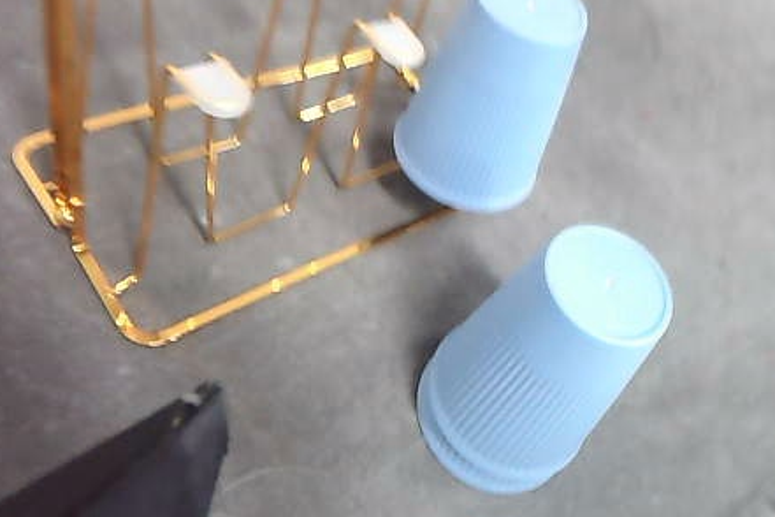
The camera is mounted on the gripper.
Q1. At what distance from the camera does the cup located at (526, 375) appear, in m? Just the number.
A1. 0.316

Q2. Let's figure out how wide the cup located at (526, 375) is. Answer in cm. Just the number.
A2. 6.7

